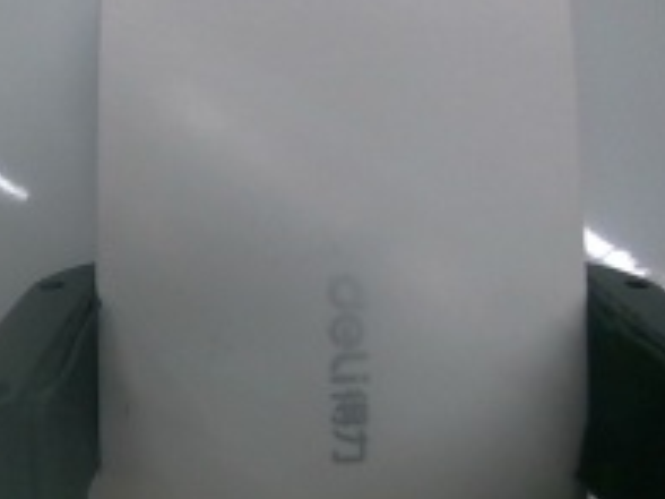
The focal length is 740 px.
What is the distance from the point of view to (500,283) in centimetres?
9.0

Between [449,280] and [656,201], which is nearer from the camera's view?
[449,280]

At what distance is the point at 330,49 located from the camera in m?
0.090

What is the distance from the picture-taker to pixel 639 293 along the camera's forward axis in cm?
9.1

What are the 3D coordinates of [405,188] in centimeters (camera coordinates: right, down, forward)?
(0.8, -0.7, 8.9)

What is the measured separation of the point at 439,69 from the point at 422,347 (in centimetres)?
3.4

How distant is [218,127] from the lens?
0.088m

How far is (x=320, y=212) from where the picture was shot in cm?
8.8

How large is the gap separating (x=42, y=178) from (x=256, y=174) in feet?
0.145

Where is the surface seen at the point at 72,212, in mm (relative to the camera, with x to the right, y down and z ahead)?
(-41, -6, 113)

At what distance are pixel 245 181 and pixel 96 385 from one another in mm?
30

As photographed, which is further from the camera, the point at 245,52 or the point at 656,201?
the point at 656,201

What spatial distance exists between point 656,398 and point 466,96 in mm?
40

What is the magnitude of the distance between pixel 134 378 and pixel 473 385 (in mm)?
40

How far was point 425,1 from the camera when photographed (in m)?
0.092

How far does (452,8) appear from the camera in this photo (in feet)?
0.304

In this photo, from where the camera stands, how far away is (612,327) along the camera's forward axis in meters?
0.087

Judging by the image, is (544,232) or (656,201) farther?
(656,201)

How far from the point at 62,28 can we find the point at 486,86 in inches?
2.63

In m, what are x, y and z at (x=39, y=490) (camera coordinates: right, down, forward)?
(-0.028, 0.023, 0.067)

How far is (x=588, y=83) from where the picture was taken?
4.72 inches
